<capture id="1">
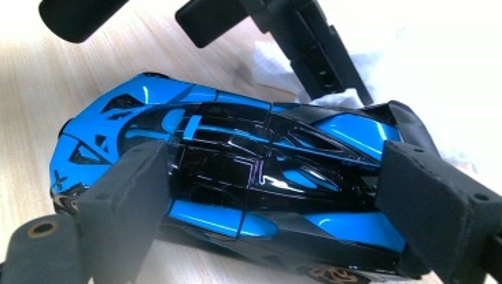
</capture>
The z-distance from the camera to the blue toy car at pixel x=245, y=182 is 3.9 inches.
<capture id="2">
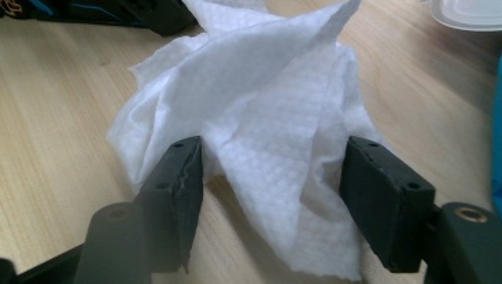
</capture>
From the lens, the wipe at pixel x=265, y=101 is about 3.5 inches away.
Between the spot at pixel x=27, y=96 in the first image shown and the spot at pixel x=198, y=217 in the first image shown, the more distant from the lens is the spot at pixel x=27, y=96 in the first image shown.
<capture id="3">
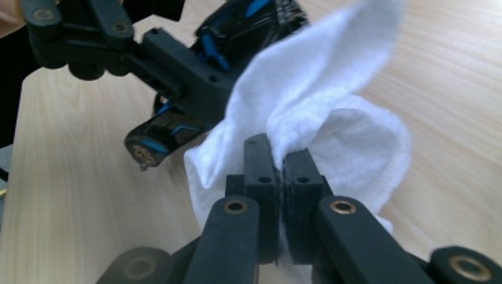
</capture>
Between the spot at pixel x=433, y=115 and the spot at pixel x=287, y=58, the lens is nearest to the spot at pixel x=287, y=58.
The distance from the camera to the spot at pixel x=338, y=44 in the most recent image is 4.1 inches.
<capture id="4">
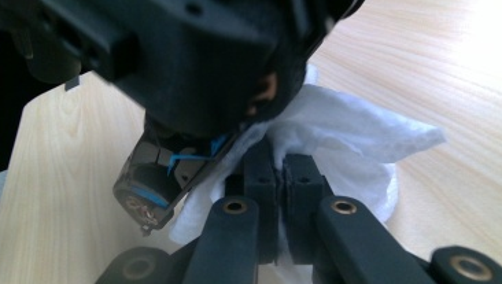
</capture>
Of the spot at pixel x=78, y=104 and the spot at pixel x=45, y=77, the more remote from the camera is the spot at pixel x=78, y=104.
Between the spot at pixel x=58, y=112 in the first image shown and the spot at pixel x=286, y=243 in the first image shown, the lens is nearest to the spot at pixel x=286, y=243 in the first image shown.
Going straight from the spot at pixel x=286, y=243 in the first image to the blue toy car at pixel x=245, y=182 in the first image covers 0.9 inches.
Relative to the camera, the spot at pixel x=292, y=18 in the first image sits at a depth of 4.2 inches.
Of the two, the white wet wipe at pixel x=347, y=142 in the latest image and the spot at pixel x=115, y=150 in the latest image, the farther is the spot at pixel x=115, y=150 in the latest image.
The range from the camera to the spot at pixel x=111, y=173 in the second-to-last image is 9.4 inches.
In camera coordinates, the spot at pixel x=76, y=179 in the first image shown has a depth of 3.8 inches.
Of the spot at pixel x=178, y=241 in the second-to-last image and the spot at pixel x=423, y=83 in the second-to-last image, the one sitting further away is the spot at pixel x=423, y=83 in the second-to-last image.
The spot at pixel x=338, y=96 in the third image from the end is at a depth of 3.4 inches.
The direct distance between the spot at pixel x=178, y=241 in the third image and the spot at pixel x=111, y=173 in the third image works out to 3.8 inches.
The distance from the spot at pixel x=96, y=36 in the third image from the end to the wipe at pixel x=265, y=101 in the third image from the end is 4.7 inches.
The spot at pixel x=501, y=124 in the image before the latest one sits 7.2 inches from the camera.
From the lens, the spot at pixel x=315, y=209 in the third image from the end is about 3.5 inches away.
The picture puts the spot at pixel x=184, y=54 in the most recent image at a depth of 1.6 inches.
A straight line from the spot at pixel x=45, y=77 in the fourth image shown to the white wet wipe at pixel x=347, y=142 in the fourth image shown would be 5.6 inches long.
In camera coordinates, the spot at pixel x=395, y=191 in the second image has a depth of 2.6 inches.
